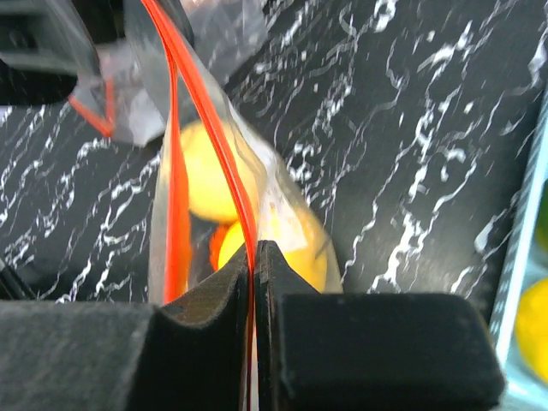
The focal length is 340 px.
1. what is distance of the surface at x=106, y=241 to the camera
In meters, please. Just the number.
0.437
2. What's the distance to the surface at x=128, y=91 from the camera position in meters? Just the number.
0.421
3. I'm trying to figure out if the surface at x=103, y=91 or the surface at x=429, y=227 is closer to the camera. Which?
surface at x=429, y=227
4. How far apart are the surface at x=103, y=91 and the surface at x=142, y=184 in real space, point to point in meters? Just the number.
0.119
